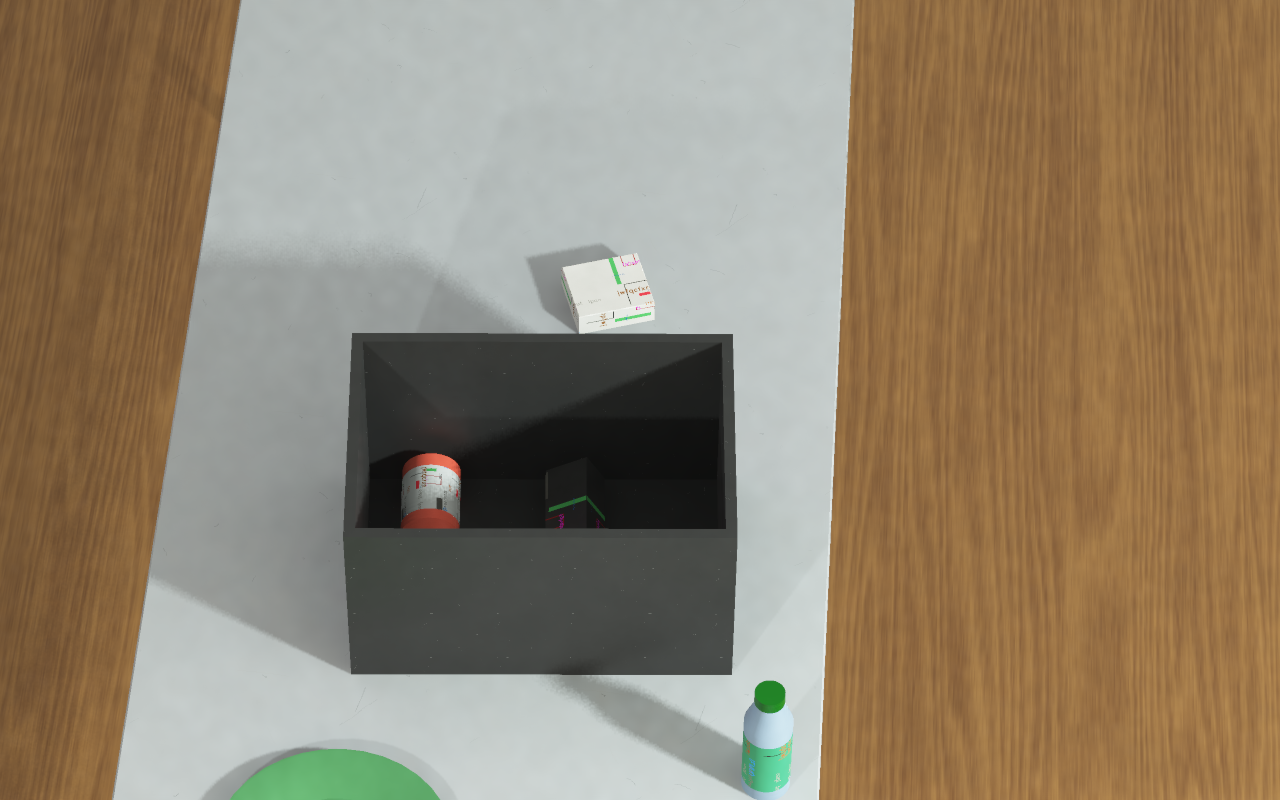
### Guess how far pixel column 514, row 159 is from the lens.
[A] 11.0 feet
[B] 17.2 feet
B

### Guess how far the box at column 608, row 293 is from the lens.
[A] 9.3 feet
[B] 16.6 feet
B

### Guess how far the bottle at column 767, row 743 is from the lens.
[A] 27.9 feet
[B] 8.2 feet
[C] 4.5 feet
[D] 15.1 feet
D

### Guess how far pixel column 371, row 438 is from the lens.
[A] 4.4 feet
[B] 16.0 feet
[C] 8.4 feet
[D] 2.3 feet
B

